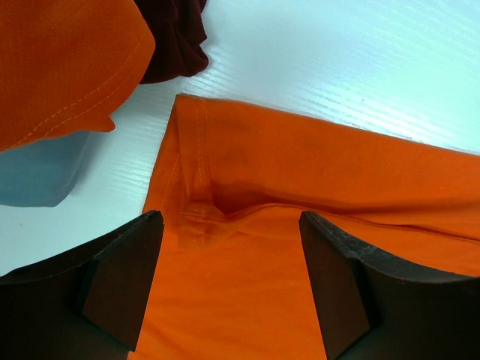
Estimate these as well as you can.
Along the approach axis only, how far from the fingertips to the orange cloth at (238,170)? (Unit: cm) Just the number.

6.5

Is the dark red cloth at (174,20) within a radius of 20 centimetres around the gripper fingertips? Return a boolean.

true

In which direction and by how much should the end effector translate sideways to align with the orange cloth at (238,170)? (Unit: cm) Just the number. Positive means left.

-0.4

